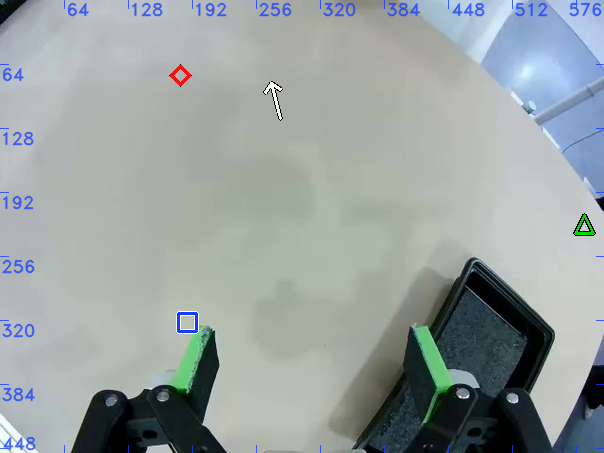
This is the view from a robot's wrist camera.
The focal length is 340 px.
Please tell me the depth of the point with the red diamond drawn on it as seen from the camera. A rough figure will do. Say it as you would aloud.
Ten inches.
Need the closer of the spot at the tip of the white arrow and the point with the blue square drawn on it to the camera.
The point with the blue square drawn on it.
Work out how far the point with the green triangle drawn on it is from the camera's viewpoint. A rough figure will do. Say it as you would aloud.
Thirteen inches.
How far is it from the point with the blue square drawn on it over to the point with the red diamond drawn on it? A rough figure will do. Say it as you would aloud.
Eight inches.
